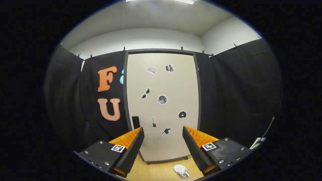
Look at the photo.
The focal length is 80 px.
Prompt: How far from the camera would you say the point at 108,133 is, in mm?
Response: About 721 mm.

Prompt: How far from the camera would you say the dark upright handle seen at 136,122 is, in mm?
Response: About 311 mm.

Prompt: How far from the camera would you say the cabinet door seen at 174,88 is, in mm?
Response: About 378 mm.

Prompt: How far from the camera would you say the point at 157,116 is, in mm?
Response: About 356 mm.

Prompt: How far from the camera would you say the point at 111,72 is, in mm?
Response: About 783 mm.

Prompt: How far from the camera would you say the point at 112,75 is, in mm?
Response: About 782 mm.

